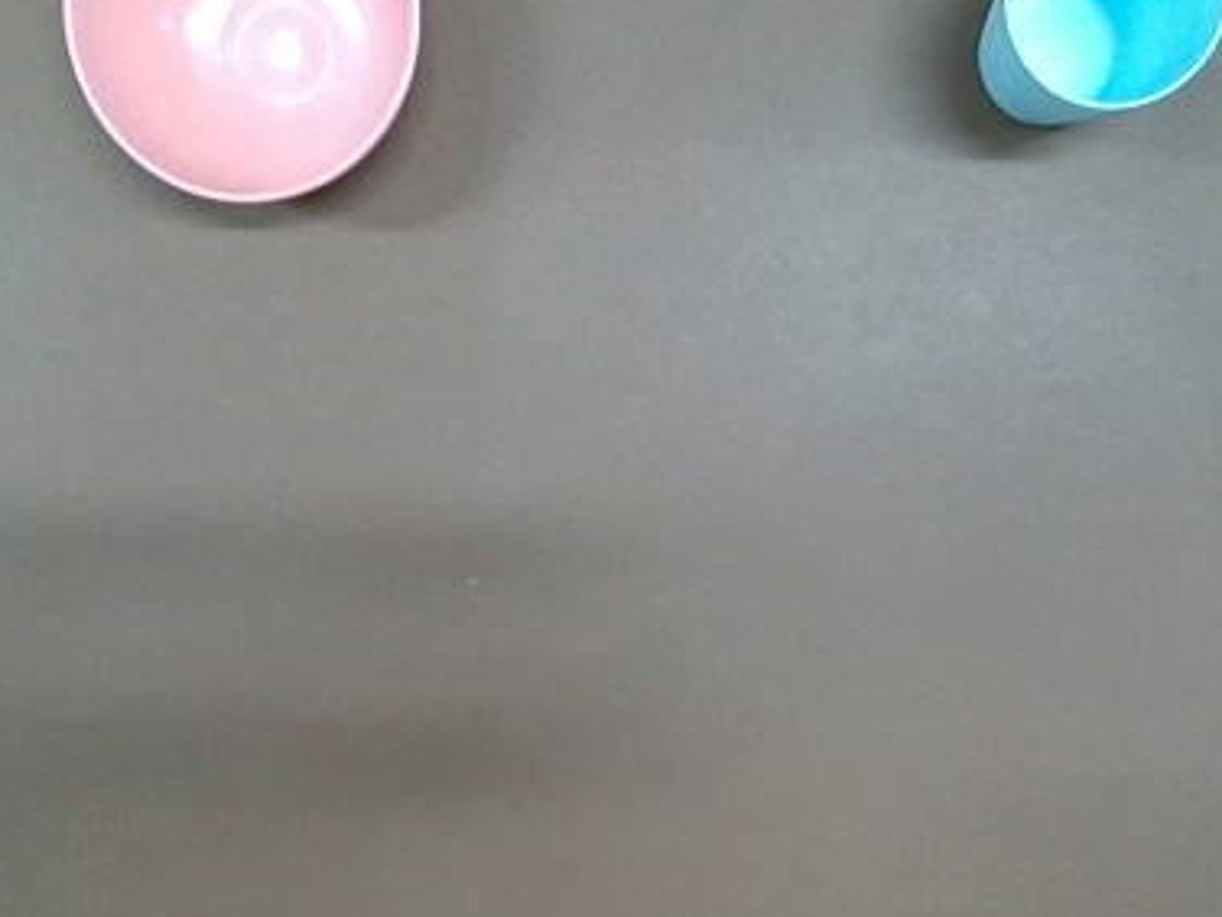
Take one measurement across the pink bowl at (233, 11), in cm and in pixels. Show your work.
True size ~ 13.2 cm
Endpoints: (66, 11), (417, 11)
Apparent size = 417 - 66 = 351 px
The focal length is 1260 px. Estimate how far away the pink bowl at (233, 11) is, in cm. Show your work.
Distance from the camera = focal length * true size / apparent size = 1260 * 13.2 / 351 = 47.4 cm
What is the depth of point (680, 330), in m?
0.525
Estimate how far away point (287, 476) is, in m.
0.545
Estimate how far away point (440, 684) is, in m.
0.558
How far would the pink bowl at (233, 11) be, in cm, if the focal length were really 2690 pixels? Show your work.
Distance from the camera = focal length * true size / apparent size = 2690 * 13.2 / 351 = 101.2 cm
